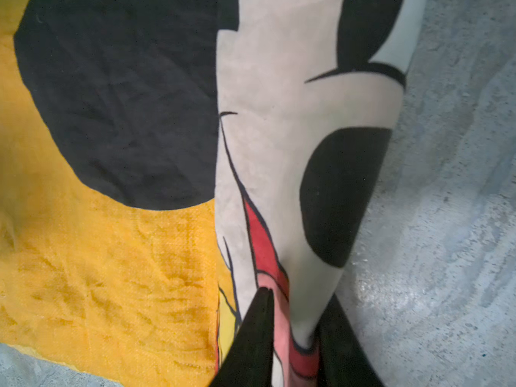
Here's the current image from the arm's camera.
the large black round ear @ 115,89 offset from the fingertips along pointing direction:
10 centimeters
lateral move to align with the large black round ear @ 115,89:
left 11 centimeters
